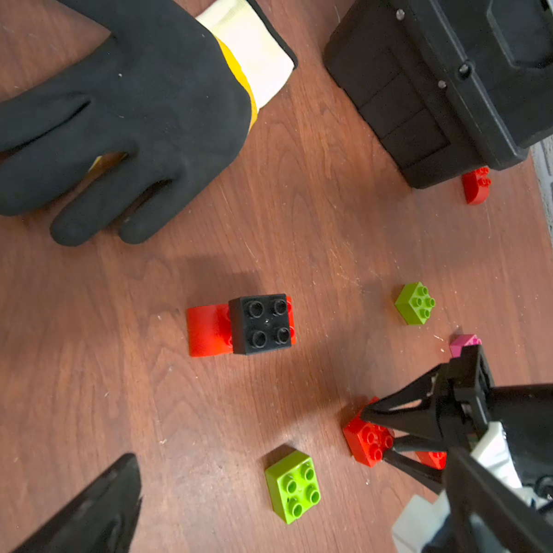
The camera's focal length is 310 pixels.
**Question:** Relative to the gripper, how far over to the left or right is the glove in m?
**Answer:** 0.092m to the left

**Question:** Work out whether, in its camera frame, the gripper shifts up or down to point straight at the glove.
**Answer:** Up

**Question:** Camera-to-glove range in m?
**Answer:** 0.214m

